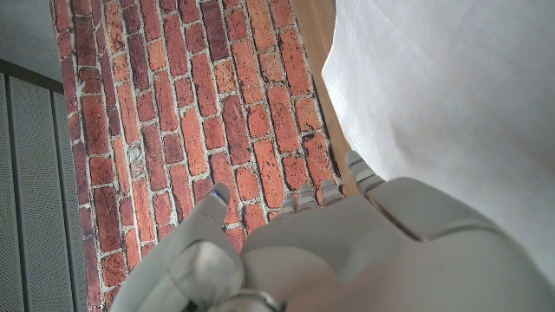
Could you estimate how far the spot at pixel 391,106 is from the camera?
About 196 mm.
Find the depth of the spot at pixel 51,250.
Close to 1016 mm.
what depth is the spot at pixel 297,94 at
The depth is 543 mm.
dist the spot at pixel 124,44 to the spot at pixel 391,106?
817 mm
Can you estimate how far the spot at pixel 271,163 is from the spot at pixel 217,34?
The distance is about 400 mm.
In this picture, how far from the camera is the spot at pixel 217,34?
Its depth is about 587 mm.
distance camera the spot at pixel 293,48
It's about 555 mm away.
